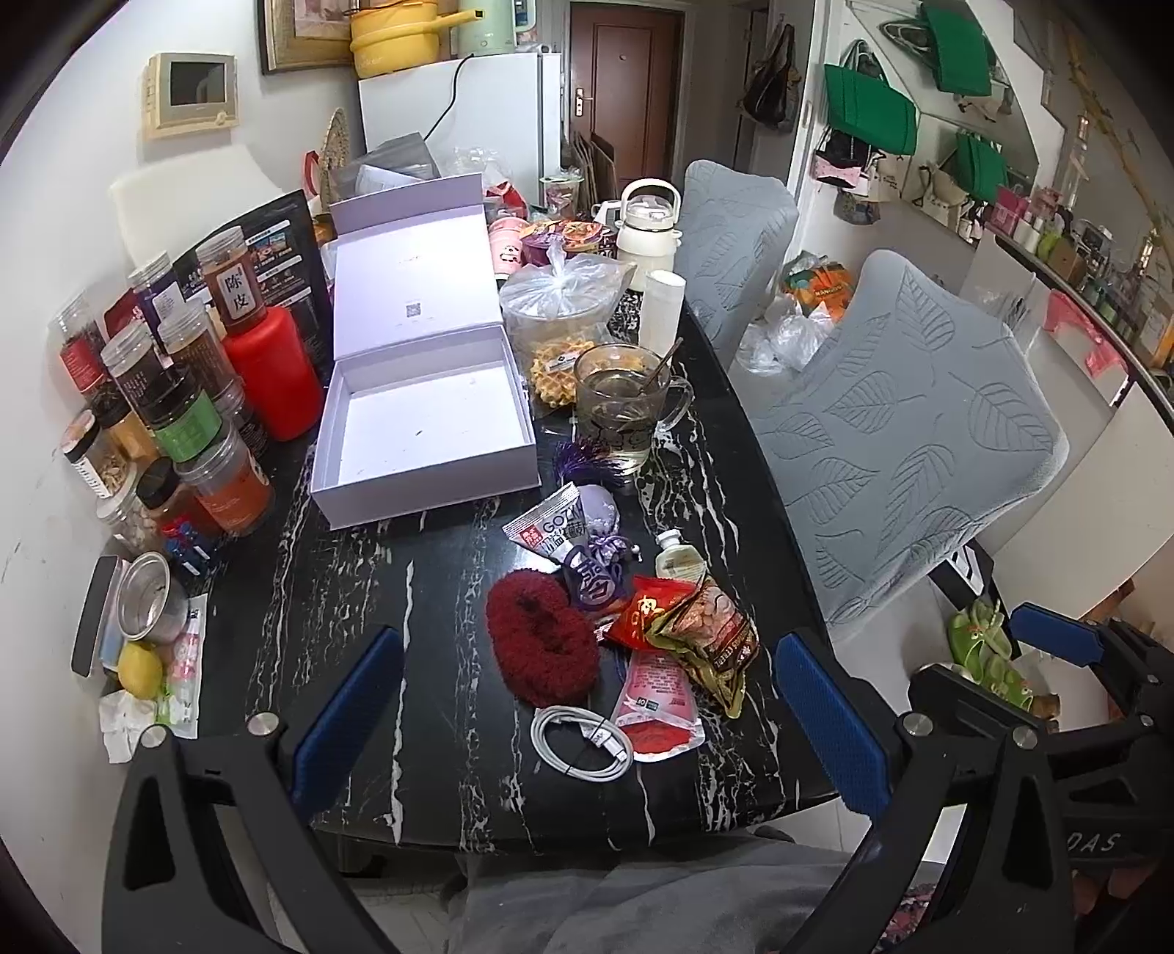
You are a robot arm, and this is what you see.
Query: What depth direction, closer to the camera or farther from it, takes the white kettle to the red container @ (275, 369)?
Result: Closer.
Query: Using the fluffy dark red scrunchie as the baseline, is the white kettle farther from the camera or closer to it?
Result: Farther.
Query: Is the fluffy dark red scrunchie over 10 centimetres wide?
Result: No.
